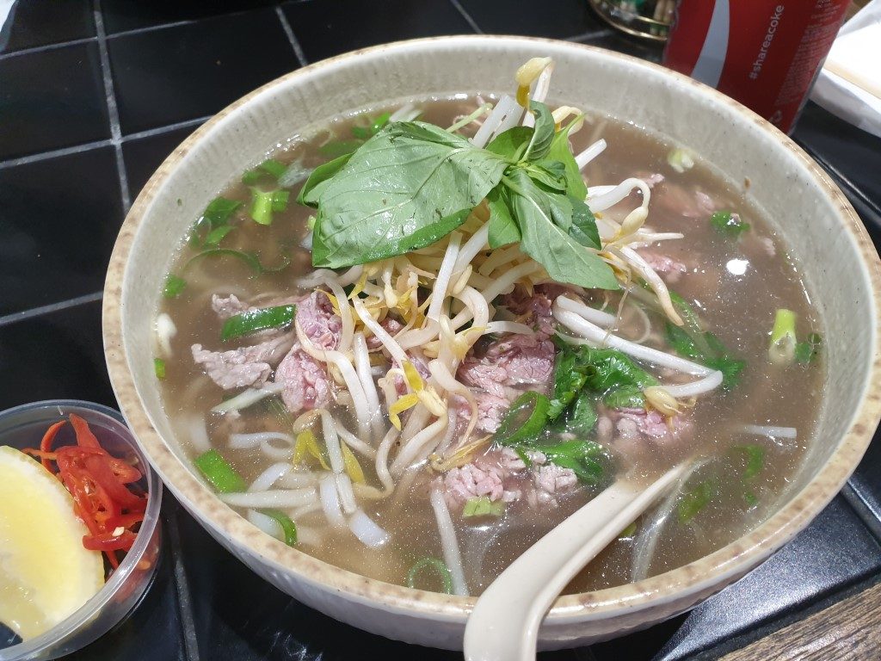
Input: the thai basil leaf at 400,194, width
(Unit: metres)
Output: 0.032 meters
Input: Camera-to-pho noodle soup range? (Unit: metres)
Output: 0.272 meters
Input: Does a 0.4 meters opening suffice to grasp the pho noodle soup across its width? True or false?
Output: true
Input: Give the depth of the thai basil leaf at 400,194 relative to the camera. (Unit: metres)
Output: 0.252 meters
